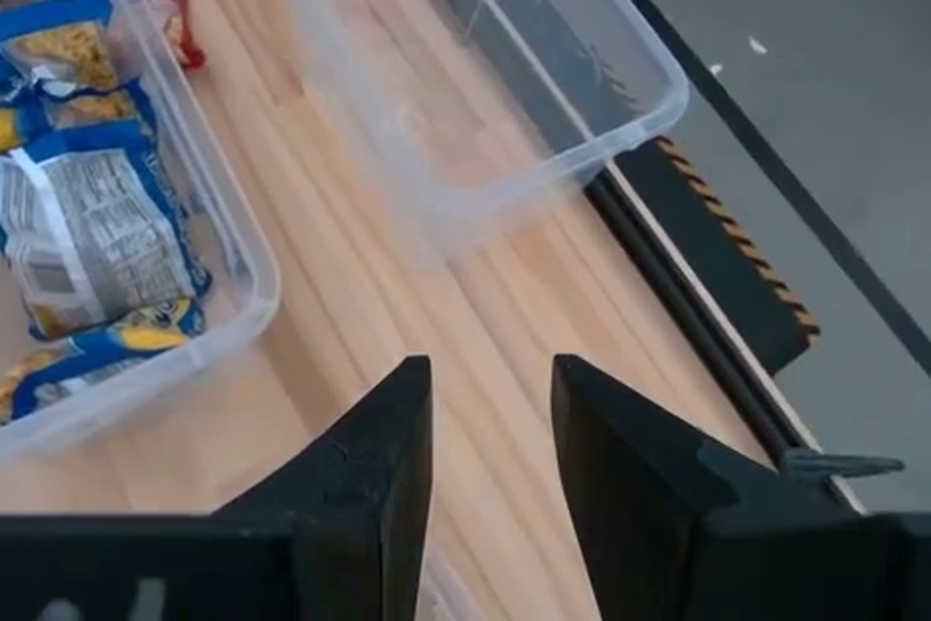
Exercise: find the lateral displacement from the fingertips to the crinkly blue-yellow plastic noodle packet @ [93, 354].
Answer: 181 mm to the left.
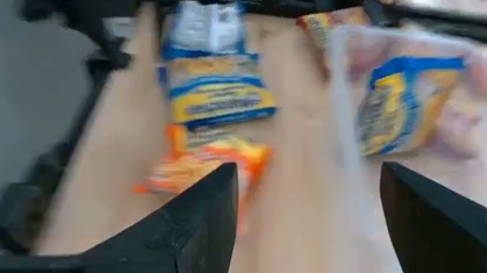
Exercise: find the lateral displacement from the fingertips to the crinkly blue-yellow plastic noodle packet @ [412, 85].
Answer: 136 mm to the right.
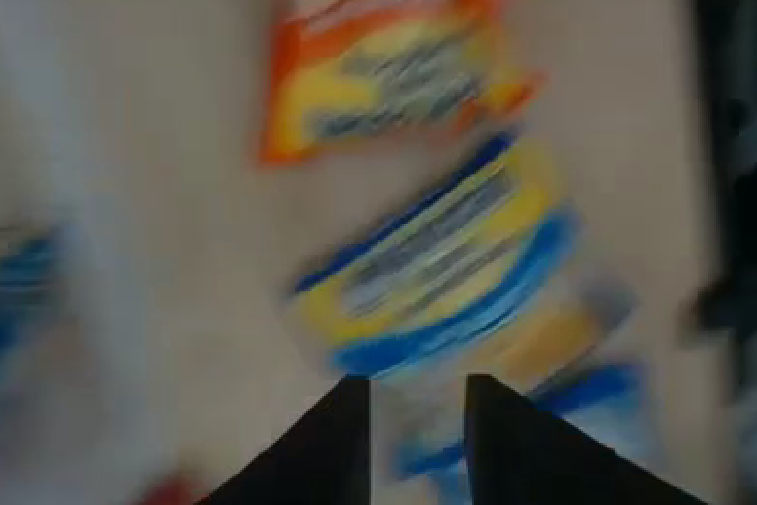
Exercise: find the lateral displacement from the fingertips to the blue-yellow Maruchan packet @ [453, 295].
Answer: 32 mm to the right.
